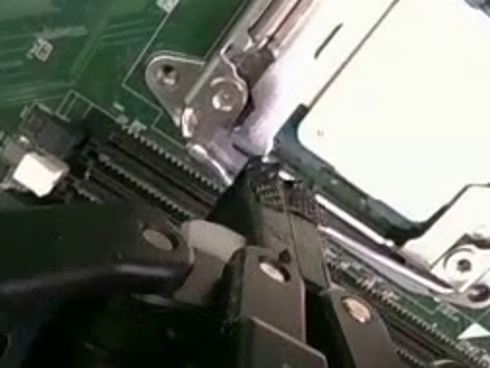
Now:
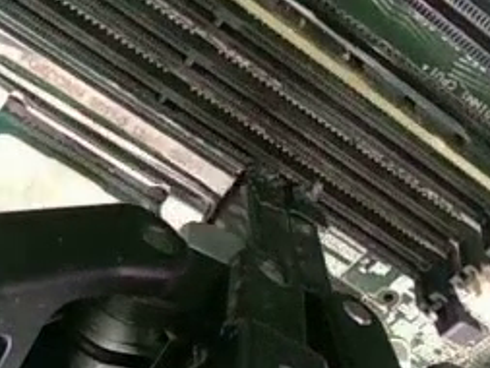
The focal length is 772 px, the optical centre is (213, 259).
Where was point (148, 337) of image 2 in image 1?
moved
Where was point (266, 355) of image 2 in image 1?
on the gripper
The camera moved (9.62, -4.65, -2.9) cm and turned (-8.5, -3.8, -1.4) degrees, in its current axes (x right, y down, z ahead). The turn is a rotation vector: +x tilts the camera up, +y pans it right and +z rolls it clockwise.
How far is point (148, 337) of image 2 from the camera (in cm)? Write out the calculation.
Same point in image 1: it moved, so can't triangulate
Estimated depth ≈ 11.0 cm
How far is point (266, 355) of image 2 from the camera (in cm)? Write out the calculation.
Same point in image 1: it moves with the camera, so can't triangulate
Estimated depth ≈ 9.3 cm
